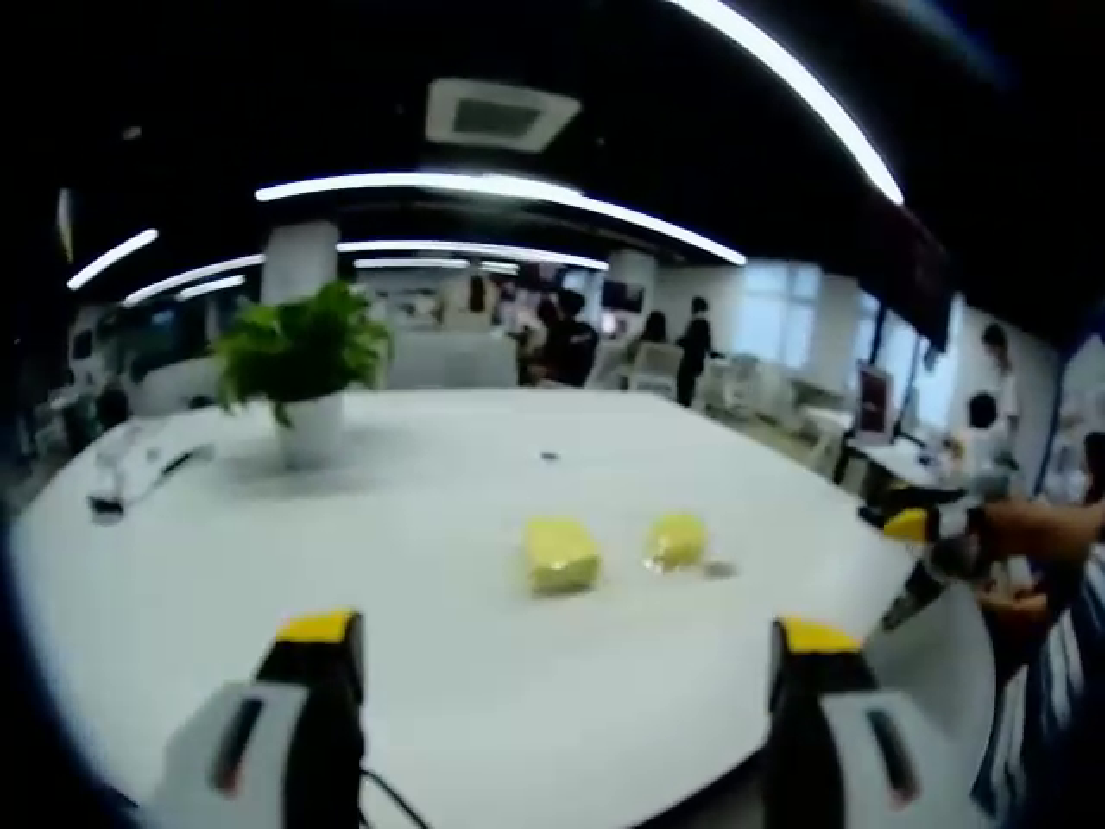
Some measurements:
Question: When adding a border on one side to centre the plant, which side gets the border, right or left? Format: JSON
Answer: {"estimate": "left"}

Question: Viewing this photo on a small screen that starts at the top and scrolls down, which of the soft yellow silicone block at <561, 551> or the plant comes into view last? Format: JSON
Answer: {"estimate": "the soft yellow silicone block"}

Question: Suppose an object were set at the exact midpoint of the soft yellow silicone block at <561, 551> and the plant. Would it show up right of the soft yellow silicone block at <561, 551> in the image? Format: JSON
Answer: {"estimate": "no"}

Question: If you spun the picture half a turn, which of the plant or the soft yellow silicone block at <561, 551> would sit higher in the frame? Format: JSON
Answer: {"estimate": "the soft yellow silicone block"}

